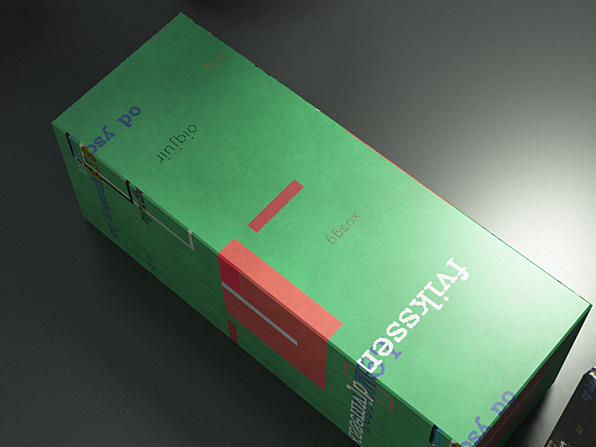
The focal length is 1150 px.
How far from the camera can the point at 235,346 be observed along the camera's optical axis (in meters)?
0.464

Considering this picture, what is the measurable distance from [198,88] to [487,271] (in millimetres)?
129

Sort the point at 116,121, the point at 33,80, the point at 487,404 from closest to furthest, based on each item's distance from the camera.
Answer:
1. the point at 487,404
2. the point at 116,121
3. the point at 33,80

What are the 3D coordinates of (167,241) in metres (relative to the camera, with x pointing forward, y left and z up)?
(0.433, 0.049, -0.007)

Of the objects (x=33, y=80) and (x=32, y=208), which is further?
(x=33, y=80)

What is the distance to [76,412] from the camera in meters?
0.451

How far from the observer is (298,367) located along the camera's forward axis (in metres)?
0.429

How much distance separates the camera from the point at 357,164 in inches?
16.54

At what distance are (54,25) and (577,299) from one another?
0.286m

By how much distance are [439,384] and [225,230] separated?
9.2 centimetres

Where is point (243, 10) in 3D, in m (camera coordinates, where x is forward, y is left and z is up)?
(0.549, 0.026, 0.101)

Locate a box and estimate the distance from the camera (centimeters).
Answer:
(314, 248), 40.3 centimeters

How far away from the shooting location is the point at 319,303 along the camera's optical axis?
1.289ft

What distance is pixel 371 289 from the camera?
1.297ft

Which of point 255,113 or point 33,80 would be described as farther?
point 33,80

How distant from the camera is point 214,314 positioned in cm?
45.7

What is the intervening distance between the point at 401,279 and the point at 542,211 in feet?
0.399

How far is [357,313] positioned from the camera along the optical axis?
39.1 centimetres
